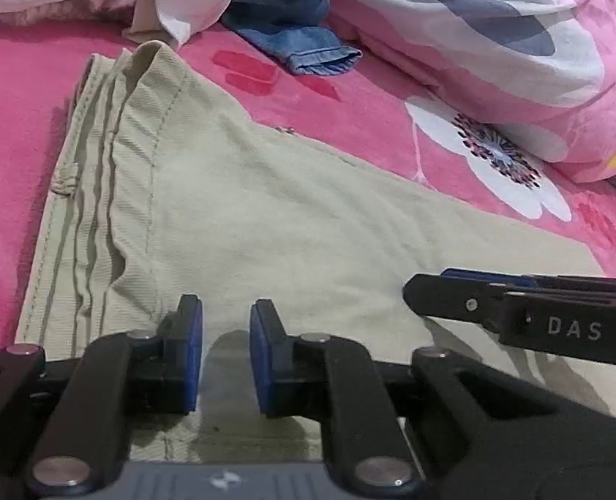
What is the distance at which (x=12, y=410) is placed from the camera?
0.072 m

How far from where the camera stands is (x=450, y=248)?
0.285 m

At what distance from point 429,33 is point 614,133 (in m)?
0.325

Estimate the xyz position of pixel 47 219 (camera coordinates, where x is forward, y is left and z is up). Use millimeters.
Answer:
(159, 82, 8)

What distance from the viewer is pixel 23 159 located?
0.188 metres

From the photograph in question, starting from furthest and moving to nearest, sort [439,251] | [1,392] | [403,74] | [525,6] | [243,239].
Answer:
1. [403,74]
2. [525,6]
3. [439,251]
4. [243,239]
5. [1,392]

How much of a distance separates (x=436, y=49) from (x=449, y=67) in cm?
3.2

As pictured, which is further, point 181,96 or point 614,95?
point 614,95

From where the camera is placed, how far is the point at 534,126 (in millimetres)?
605

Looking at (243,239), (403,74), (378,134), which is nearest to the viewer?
(243,239)

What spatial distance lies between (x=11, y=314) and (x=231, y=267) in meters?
0.074

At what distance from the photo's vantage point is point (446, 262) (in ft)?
0.891

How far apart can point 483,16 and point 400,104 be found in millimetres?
127

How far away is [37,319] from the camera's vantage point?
135mm

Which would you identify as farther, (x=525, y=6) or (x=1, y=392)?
(x=525, y=6)

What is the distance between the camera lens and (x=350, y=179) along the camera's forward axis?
10.71 inches

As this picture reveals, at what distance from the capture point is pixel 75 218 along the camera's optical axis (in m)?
0.163

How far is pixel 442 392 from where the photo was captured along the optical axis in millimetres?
87

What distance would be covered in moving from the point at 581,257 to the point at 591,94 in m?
0.255

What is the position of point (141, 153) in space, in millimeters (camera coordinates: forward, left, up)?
(183, 58, 33)

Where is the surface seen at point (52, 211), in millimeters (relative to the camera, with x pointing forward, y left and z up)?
(162, 82, 11)

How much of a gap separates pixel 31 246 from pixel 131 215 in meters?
0.036

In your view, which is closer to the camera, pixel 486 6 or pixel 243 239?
pixel 243 239
